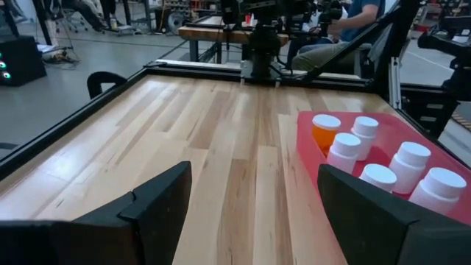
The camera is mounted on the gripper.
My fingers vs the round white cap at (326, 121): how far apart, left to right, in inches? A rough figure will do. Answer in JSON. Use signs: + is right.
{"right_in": 5}
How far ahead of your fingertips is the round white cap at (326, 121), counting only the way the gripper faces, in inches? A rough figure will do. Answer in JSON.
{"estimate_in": 11}
